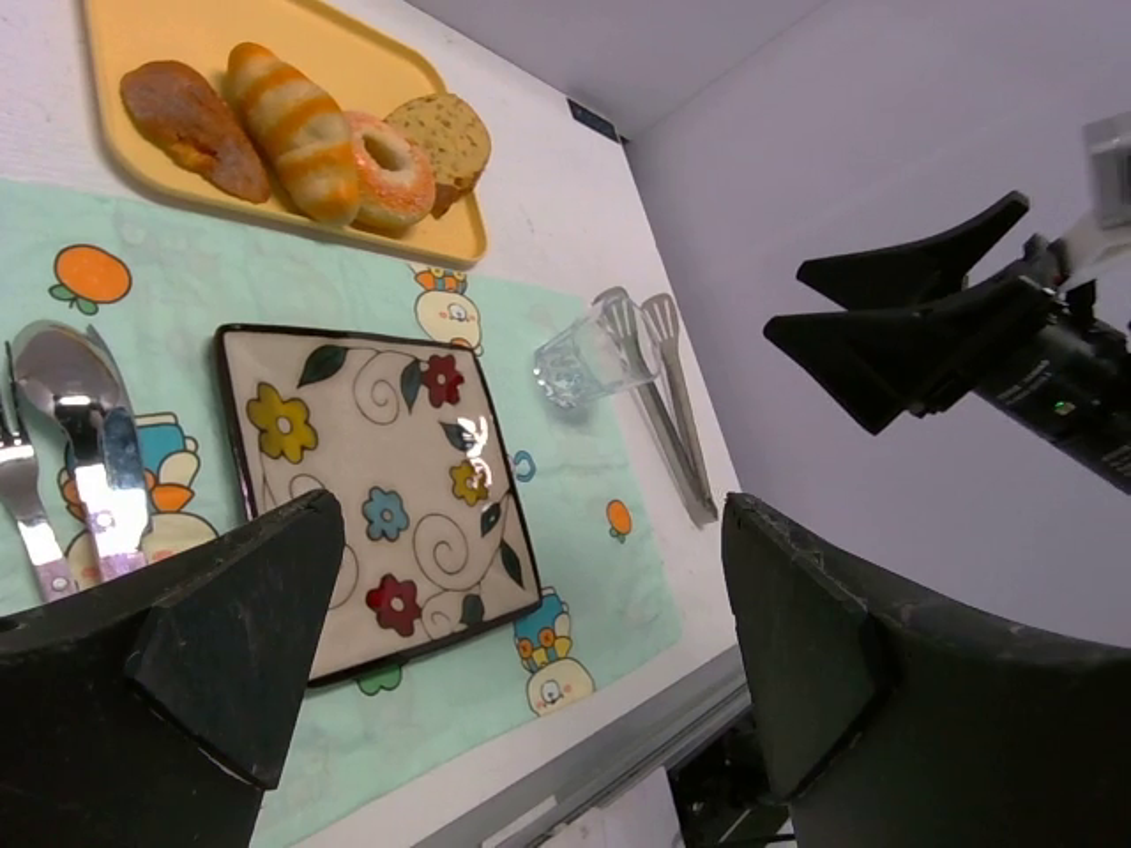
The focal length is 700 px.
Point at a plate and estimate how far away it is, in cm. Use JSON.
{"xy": [382, 423], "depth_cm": 46.9}
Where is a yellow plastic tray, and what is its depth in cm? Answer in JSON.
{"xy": [366, 69], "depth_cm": 59.3}
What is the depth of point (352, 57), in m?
0.584
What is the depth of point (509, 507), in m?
0.524
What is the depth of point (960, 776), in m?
0.065
